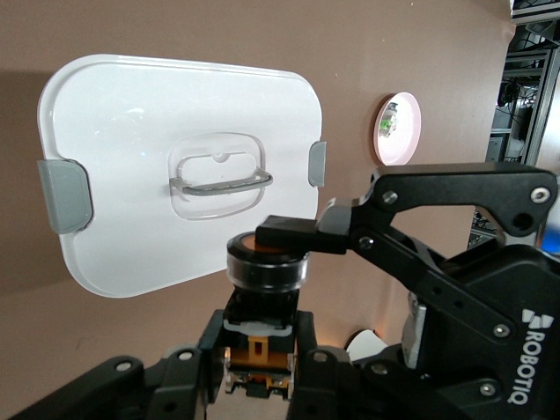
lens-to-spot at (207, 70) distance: 35.4 cm.
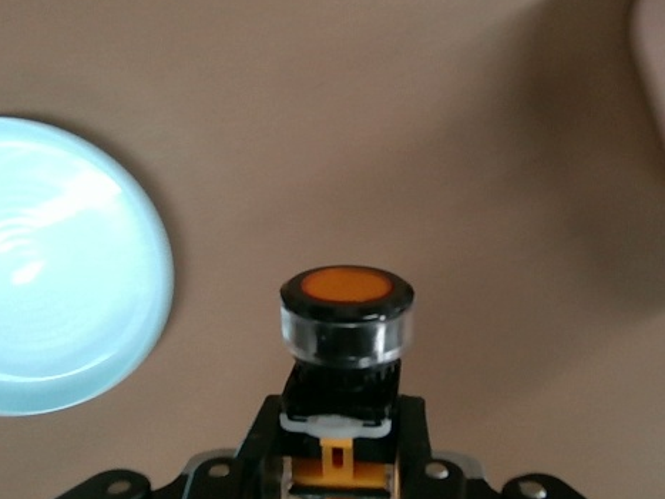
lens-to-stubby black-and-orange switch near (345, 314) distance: 12.7 cm.
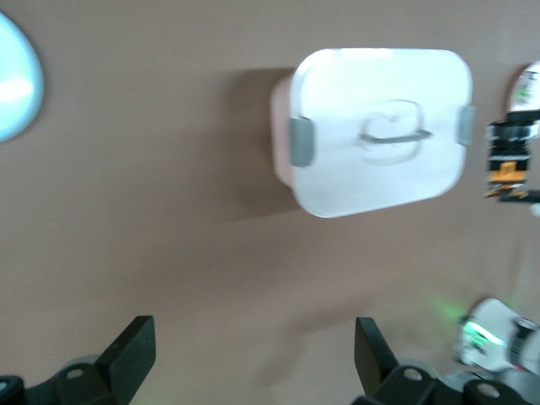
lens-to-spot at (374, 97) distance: 49.5 cm.
